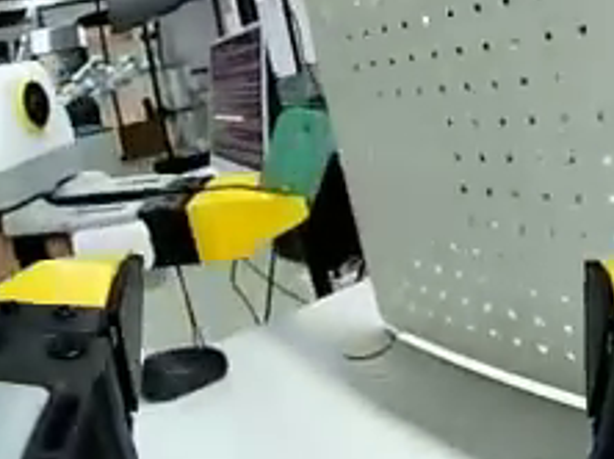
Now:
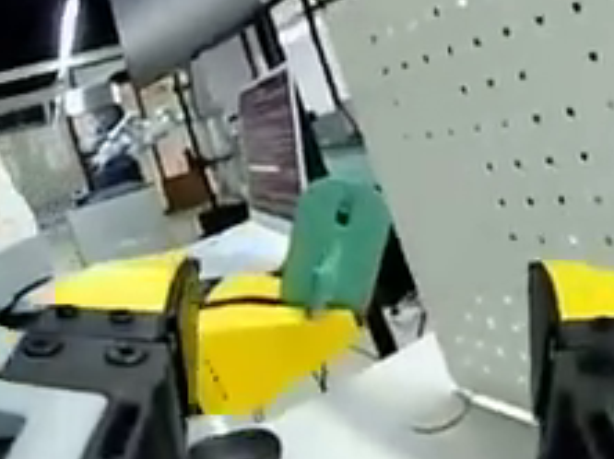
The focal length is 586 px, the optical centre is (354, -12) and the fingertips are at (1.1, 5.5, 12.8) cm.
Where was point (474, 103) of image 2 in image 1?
[440, 68]
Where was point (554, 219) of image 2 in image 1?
[504, 176]
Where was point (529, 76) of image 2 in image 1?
[493, 48]
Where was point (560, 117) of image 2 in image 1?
[518, 86]
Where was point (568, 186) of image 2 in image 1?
[520, 148]
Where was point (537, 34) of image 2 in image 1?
[504, 14]
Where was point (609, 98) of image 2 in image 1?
[567, 73]
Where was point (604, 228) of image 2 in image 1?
[549, 186]
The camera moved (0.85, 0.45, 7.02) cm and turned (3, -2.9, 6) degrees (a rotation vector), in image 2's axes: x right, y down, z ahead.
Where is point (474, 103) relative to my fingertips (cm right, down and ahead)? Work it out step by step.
In image 1: (440, 68)
Lens distortion: too large to triangulate
Depth ~ 35.2 cm
Right of the camera ~ 7.4 cm
Down from the camera ~ 7.1 cm
From the fingertips = (right, down, depth) - fingertips = (7.4, 7.1, 35.2) - (1.1, 5.5, 12.8) = (6.3, 1.6, 22.4) cm
Would the fingertips close on that exact spot? no
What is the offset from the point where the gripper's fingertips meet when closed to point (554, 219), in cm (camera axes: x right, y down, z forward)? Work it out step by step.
In image 1: (504, 176)
Lens distortion: too large to triangulate
Depth ~ 31.0 cm
Right of the camera ~ 11.7 cm
Down from the camera ~ 13.6 cm
From the fingertips = (right, down, depth) - fingertips = (11.7, 13.6, 31.0) - (1.1, 5.5, 12.8) = (10.6, 8.1, 18.2) cm
Would the fingertips close on that exact spot? no
